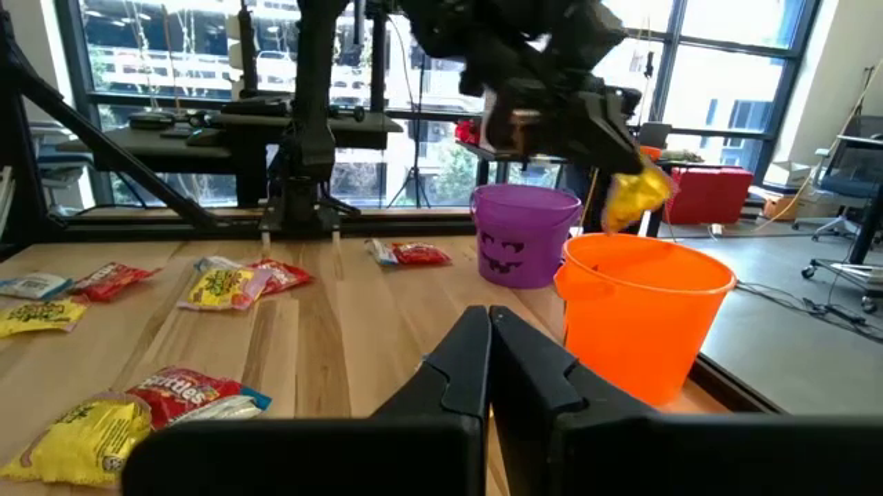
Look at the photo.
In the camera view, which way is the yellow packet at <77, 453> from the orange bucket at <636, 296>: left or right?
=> left
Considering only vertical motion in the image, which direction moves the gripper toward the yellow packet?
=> down
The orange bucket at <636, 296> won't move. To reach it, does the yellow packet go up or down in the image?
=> up
